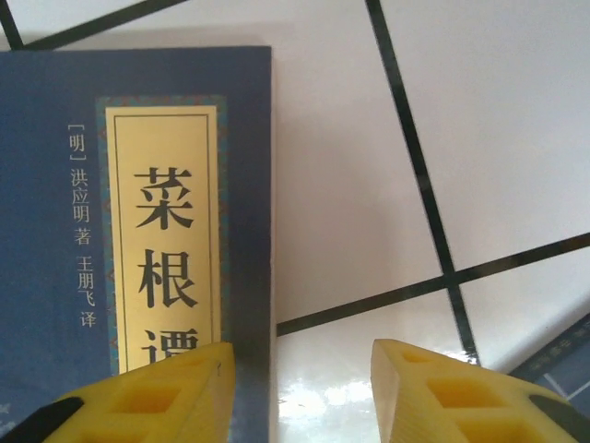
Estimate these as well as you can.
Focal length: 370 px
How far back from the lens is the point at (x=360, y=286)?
The depth is 10.7 cm.
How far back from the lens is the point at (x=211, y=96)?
The depth is 9.2 cm.
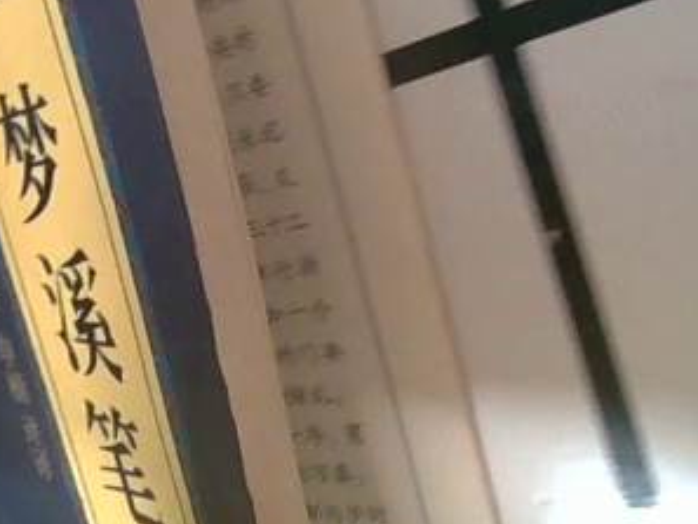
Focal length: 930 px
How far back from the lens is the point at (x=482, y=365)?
The depth is 11.3 cm.
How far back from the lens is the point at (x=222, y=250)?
The depth is 7.9 cm.
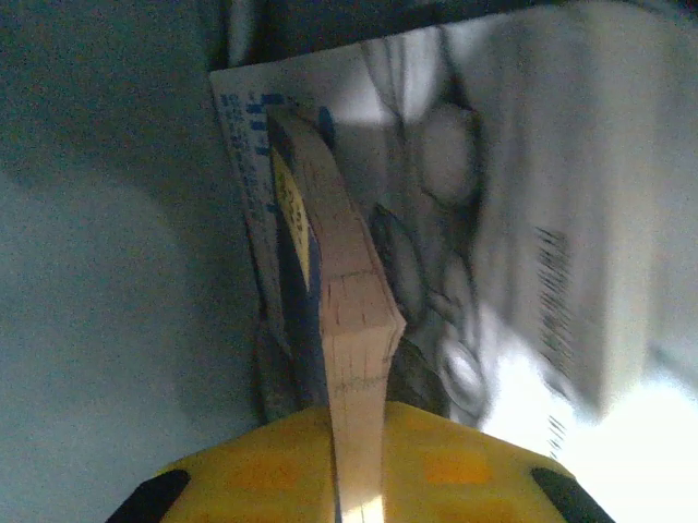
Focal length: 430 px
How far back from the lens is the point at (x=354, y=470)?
The depth is 8.0 cm.
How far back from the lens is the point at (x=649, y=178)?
The depth is 7.3 cm.
